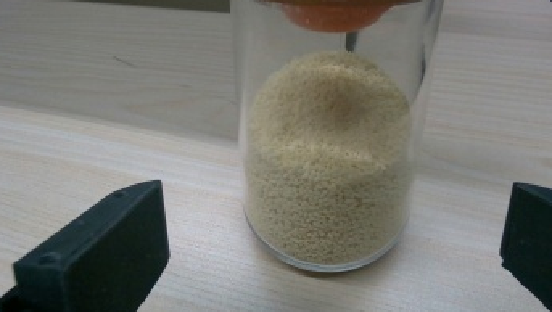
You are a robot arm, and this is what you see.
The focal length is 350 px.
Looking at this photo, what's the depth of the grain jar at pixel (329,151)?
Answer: Estimated at 5.9 cm.
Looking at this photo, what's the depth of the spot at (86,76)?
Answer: Estimated at 15.1 cm.
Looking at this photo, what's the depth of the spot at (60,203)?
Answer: Estimated at 10.0 cm.
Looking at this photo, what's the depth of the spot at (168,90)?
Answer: Estimated at 13.9 cm.
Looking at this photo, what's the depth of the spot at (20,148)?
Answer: Estimated at 11.9 cm.
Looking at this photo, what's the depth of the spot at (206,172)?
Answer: Estimated at 10.5 cm.
